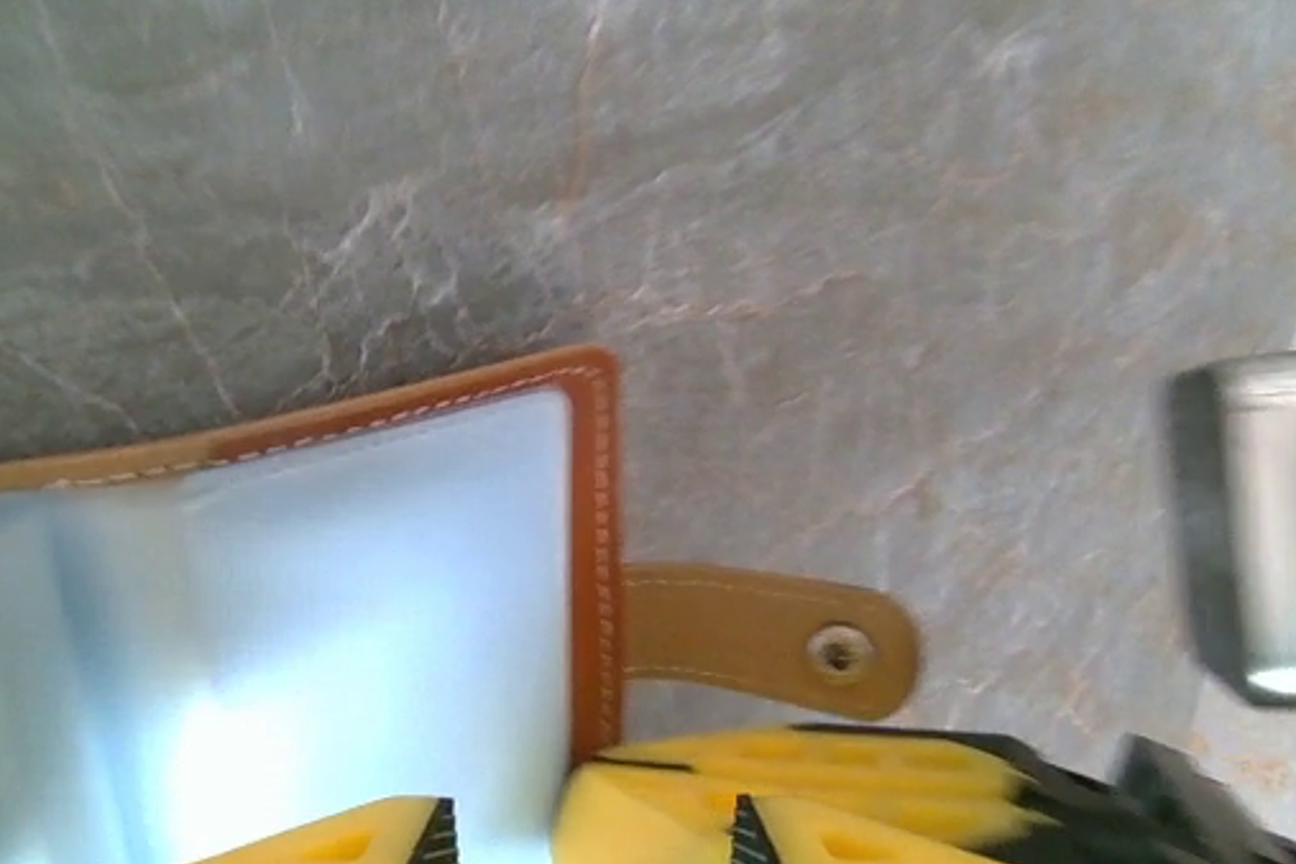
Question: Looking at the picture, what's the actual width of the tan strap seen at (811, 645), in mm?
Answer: 18

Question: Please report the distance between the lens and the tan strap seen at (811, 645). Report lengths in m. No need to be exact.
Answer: 0.15

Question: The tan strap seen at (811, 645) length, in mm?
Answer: 43

